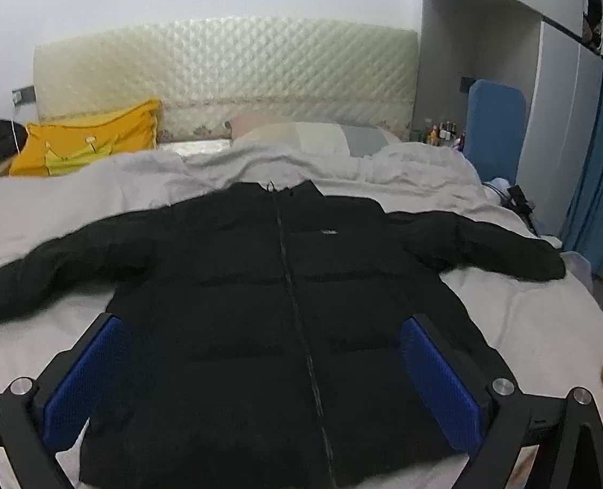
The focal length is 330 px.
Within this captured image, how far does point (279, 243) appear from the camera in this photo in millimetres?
627

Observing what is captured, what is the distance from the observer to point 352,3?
117.4 centimetres

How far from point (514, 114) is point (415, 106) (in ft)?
1.64

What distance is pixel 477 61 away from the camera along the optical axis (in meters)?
1.36

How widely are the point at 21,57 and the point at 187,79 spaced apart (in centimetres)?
87.2

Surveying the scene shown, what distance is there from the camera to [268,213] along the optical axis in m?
0.71

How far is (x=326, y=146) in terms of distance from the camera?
1.09 meters

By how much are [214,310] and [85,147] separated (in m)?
0.95

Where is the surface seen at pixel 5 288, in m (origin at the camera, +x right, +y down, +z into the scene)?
(-0.514, 0.092, 0.410)

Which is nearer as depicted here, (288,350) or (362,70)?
(288,350)

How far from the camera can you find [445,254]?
2.062 feet

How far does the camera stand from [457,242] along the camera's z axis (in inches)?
25.11

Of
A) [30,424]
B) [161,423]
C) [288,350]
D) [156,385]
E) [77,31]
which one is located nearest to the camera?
[30,424]

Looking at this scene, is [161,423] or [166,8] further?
[166,8]

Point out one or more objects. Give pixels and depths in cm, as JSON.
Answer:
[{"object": "grey bed", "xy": [0, 234], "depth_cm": 58.6}]

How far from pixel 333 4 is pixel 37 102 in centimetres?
137.8

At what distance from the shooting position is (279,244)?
623 mm

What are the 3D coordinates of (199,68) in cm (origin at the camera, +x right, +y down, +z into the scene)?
(-39.5, -69.7, 114.5)
